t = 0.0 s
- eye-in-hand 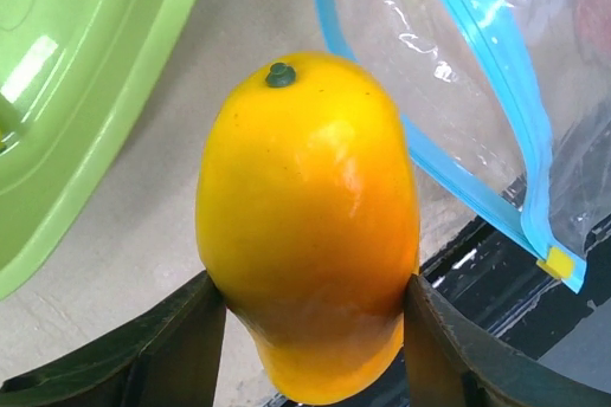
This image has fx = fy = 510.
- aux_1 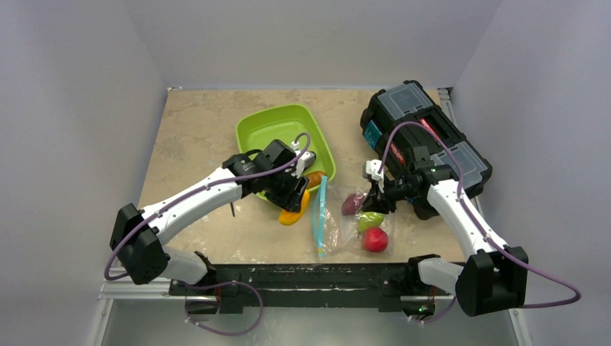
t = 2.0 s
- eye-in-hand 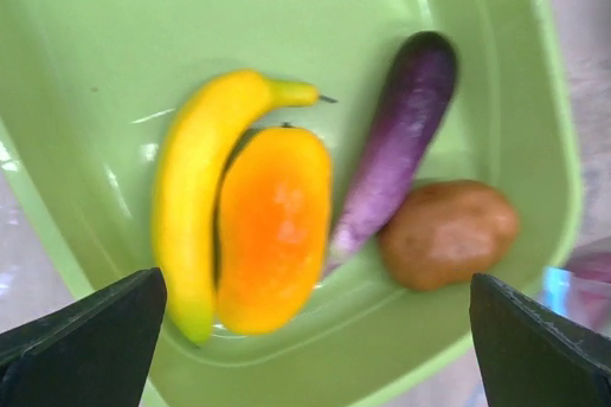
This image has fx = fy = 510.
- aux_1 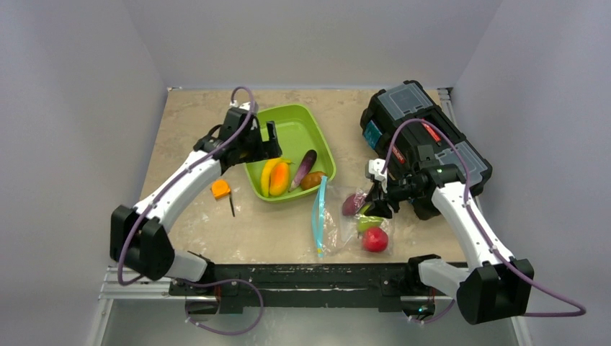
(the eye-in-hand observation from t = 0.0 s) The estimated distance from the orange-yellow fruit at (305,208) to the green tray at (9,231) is 140 mm.
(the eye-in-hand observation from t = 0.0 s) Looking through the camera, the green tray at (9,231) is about 191 mm away.
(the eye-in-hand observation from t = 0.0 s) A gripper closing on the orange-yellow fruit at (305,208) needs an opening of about 57 mm.
